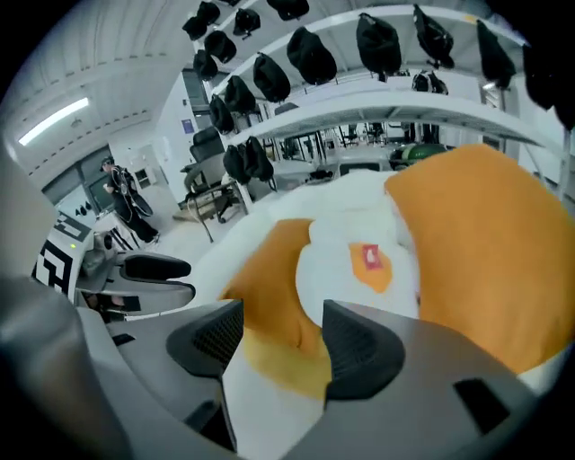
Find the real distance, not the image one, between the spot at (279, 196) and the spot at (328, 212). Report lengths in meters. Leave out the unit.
0.578
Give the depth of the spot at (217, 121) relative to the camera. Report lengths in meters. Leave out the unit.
0.621
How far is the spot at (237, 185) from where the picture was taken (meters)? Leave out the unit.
0.946
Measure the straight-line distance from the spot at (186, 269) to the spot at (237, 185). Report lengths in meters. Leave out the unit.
0.893
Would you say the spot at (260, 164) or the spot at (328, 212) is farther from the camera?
spot at (260, 164)
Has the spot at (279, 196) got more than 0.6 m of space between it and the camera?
Yep.
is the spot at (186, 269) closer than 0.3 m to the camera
Yep.
